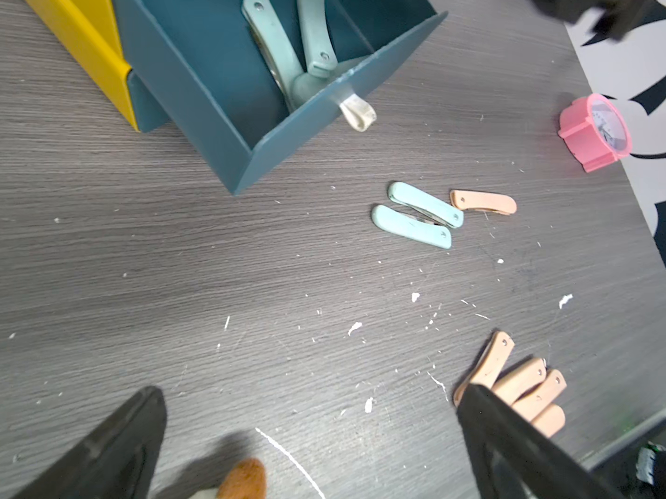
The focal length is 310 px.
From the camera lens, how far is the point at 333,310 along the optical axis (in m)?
0.286

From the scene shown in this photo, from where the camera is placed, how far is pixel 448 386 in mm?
322

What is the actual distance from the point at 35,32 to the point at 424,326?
41.5 centimetres

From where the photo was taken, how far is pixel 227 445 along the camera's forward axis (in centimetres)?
22.7

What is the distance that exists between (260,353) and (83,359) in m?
0.119

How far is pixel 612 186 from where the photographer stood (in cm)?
55.6

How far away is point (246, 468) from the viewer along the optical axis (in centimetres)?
20.5

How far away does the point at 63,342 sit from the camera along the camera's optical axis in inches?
7.69

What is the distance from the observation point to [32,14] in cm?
22.1

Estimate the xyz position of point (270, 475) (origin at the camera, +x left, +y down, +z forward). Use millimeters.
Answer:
(47, 154, 236)

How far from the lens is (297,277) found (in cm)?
27.7

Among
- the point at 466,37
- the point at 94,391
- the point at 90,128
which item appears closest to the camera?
the point at 94,391

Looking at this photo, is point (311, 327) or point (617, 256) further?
point (617, 256)

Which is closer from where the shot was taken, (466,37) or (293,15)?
(293,15)

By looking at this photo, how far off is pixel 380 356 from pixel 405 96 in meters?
0.288

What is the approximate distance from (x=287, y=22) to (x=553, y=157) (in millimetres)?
454

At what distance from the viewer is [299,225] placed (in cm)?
28.8

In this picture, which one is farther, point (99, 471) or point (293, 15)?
point (293, 15)

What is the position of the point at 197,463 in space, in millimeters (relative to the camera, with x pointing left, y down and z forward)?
(94, 137, 217)

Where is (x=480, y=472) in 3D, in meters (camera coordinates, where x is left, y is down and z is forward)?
(-0.040, 0.057, 0.094)

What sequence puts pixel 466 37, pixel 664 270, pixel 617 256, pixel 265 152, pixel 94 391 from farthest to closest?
pixel 664 270 → pixel 617 256 → pixel 466 37 → pixel 94 391 → pixel 265 152

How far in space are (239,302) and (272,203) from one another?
8.7cm

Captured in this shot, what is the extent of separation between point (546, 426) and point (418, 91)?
0.376 m
